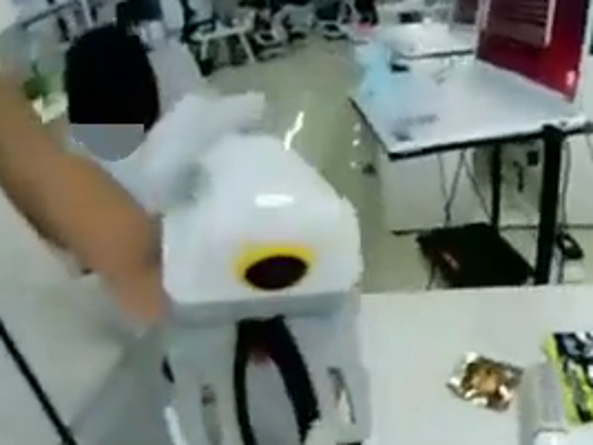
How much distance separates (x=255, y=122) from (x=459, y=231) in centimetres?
189.0

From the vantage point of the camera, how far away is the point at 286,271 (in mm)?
161

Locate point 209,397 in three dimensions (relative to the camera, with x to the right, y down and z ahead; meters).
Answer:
(-0.036, 0.069, 0.173)

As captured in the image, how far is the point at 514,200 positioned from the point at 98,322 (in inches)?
85.82

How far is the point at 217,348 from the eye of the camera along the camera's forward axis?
183mm

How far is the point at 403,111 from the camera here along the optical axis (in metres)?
0.599

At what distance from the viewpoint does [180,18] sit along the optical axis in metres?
5.083

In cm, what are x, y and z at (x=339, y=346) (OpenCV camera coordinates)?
(1.8, 5.2, 18.9)

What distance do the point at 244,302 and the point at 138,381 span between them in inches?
5.92

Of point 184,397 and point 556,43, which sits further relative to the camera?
point 556,43

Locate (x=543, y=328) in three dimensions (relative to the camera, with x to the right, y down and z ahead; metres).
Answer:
(0.265, 0.106, 0.440)

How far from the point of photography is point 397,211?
213.1cm

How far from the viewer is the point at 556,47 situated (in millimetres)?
506

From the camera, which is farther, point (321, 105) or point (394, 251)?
point (321, 105)

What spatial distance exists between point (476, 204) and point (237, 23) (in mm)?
4550

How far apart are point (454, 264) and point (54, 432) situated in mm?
1664

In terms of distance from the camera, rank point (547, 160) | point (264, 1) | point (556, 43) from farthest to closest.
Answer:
point (264, 1) → point (547, 160) → point (556, 43)

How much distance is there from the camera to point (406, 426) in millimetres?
369

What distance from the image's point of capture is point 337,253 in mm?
161

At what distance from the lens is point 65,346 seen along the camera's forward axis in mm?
245

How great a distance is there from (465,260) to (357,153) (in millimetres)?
1602

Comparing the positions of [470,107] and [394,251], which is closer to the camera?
[470,107]

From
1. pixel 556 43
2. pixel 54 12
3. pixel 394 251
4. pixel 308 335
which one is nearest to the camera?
pixel 308 335
